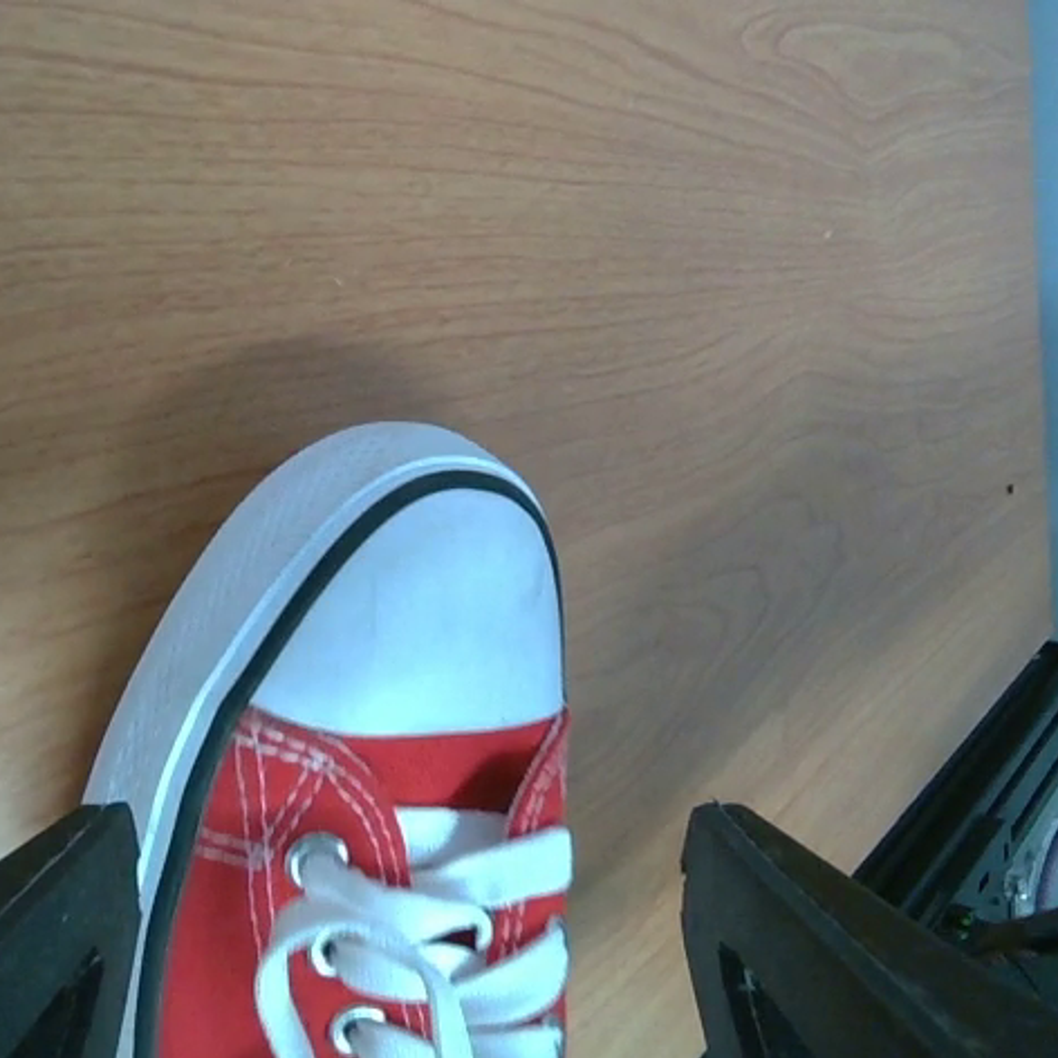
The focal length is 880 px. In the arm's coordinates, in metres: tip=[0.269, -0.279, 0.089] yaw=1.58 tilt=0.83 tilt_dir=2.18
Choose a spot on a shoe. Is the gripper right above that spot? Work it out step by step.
Shoe: at (337, 745)
Where the gripper would land: (210, 777)
Gap right in the image ≈ 0.016 m
Gap up in the image ≈ 0.004 m
Image right, in the arm's axes = (cos(yaw), sin(yaw)) = (cos(1.58), sin(1.58)) = (-0.009, 1.000)
Image up, in the arm's axes = (-sin(yaw), cos(yaw)) = (-1.000, -0.009)
Move = gap right × image right + gap up × image up = 0.016 × (-0.009, 1.000) + 0.004 × (-1.000, -0.009) = (-0.004, 0.016) m
Target = tip + move = (0.269, -0.279) + (-0.004, 0.016) = (0.265, -0.263) m
Distance to move = √((-0.004)² + 0.016²) = 0.016 m
Lined up (within 0.02 m)? 0.016 < 0.02, so yes
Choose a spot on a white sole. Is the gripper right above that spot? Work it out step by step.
White sole: at (321, 492)
Where the gripper would land: (210, 777)
Gap right in the image ≈ 0.019 m
Gap up in the image ≈ 0.042 m
Image right, in the arm's axes = (cos(yaw), sin(yaw)) = (cos(1.58), sin(1.58)) = (-0.009, 1.000)
Image up, in the arm's axes = (-sin(yaw), cos(yaw)) = (-1.000, -0.009)
Move = gap right × image right + gap up × image up = 0.019 × (-0.009, 1.000) + 0.042 × (-1.000, -0.009) = (-0.042, 0.019) m
Target = tip + move = (0.269, -0.279) + (-0.042, 0.019) = (0.227, -0.260) m
Distance to move = √((-0.042)² + 0.019²) = 0.046 m
Lined up (within 0.02 m)? 0.046 ≥ 0.02, so no
